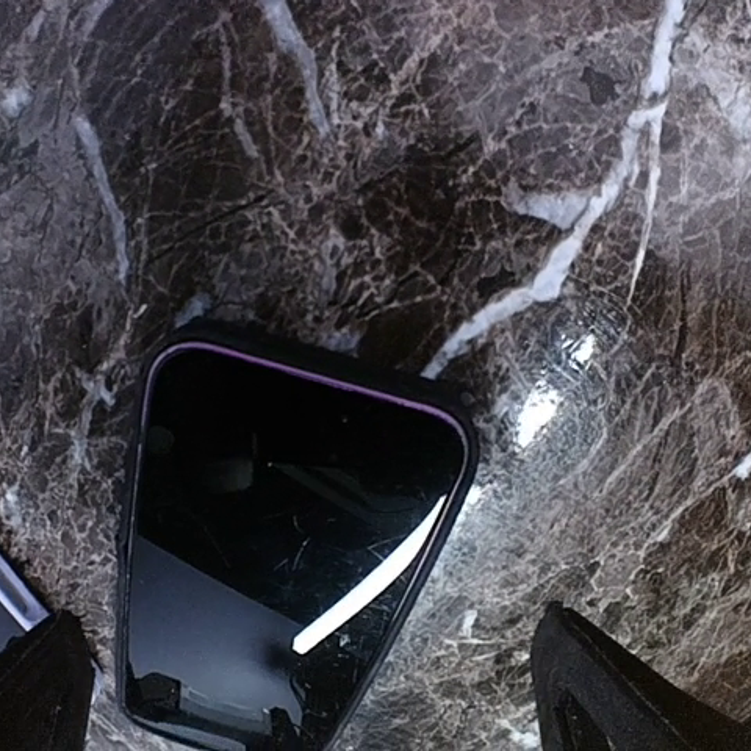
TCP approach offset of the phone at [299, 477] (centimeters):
3.2
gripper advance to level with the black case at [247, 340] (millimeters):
40
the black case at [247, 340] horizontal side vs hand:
left
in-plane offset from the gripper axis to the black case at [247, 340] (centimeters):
1.3 to the left, then 4.6 up
